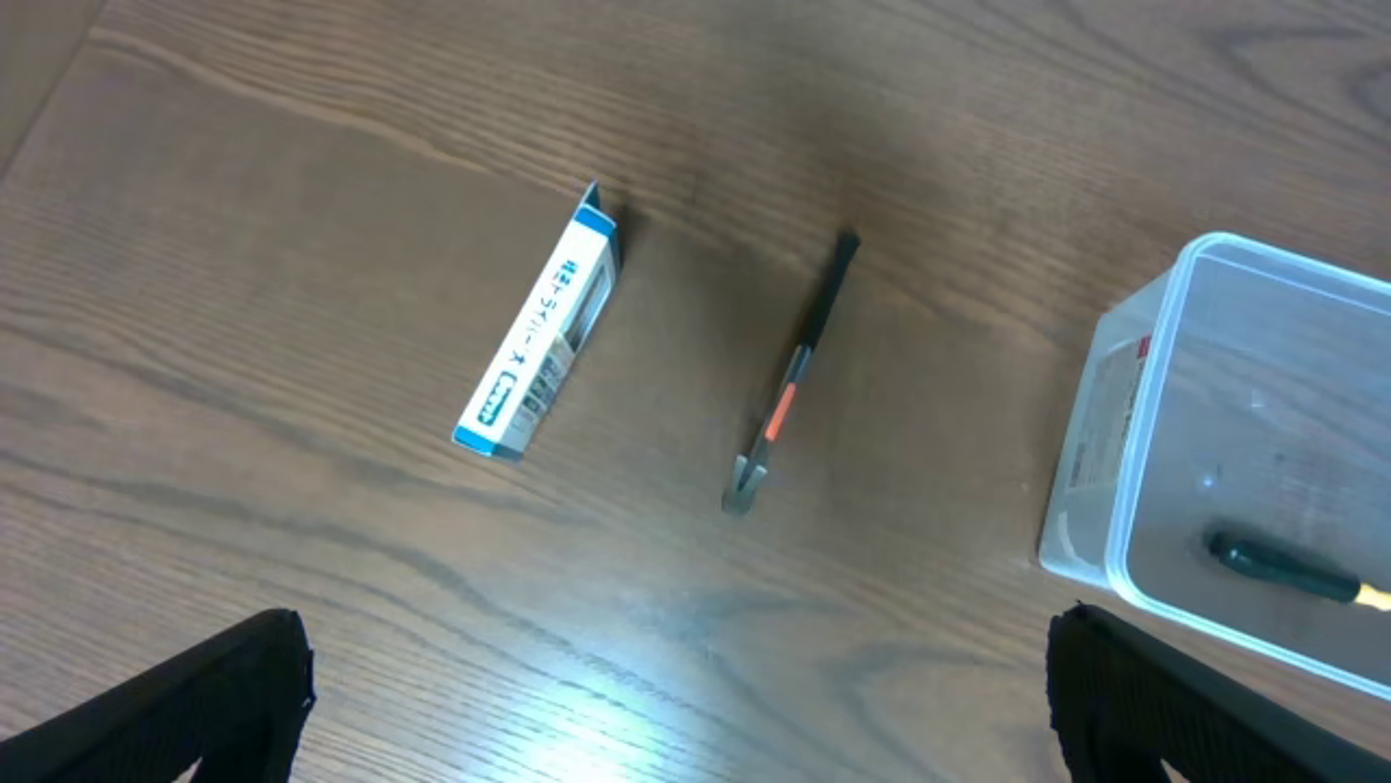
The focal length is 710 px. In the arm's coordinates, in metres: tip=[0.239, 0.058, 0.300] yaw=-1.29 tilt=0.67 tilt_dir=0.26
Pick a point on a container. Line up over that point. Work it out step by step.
Container: at (1229, 431)
Going straight down, the gripper lands at: (687, 570)
Error right in the image ≈ 0.319 m
Error up in the image ≈ 0.083 m
Image right, in the arm's axes = (cos(yaw), sin(yaw)) = (cos(-1.29), sin(-1.29)) = (0.277, -0.961)
Image up, in the arm's axes = (-sin(yaw), cos(yaw)) = (0.961, 0.277)
Move = error right × image right + error up × image up = 0.319 × (0.277, -0.961) + 0.083 × (0.961, 0.277) = (0.168, -0.284) m
Target = tip + move = (0.239, 0.058) + (0.168, -0.284) = (0.407, -0.226) m
Length of the move = √(0.168² + (-0.284)²) = 0.330 m
Already lined up (within 0.02 m)? 0.330 ≥ 0.02, so no
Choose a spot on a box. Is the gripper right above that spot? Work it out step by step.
Box: at (524, 379)
Going straight down, the gripper lands at: (687, 570)
Error right in the image ≈ -0.081 m
Error up in the image ≈ 0.092 m
Image right, in the arm's axes = (cos(yaw), sin(yaw)) = (cos(-1.29), sin(-1.29)) = (0.277, -0.961)
Image up, in the arm's axes = (-sin(yaw), cos(yaw)) = (0.961, 0.277)
Move = error right × image right + error up × image up = -0.081 × (0.277, -0.961) + 0.092 × (0.961, 0.277) = (0.066, 0.103) m
Target = tip + move = (0.239, 0.058) + (0.066, 0.103) = (0.305, 0.161) m
Length of the move = √(0.066² + 0.103²) = 0.122 m
Lined up (within 0.02 m)? 0.122 ≥ 0.02, so no
